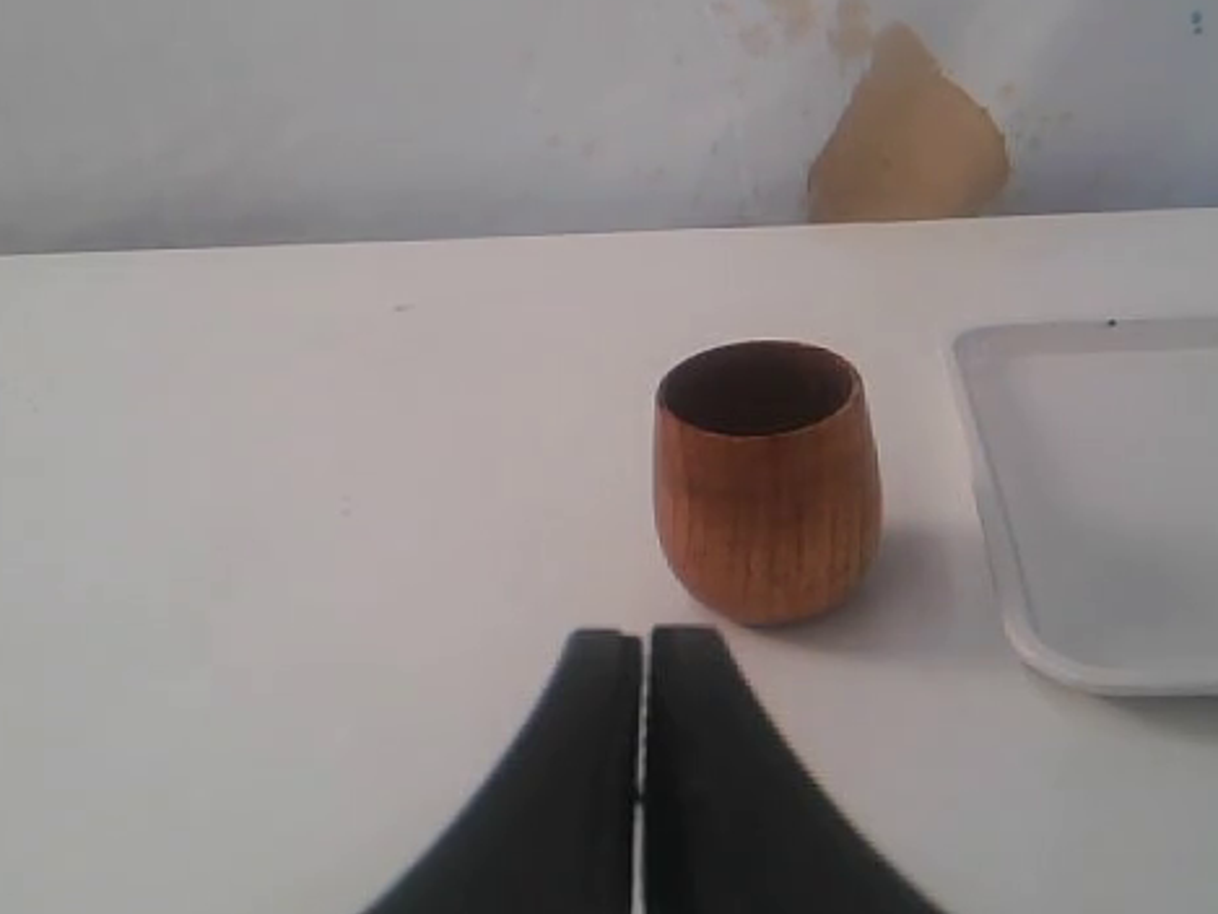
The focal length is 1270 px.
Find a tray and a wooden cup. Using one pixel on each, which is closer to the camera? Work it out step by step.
Tray: at (1211, 497), depth ≈ 45.6 cm
Wooden cup: at (767, 481), depth ≈ 39.0 cm
Depths: 39.0 < 45.6
Closer to the camera: wooden cup
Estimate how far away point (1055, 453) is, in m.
0.49
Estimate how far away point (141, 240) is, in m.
0.86
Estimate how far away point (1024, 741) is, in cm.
36.5
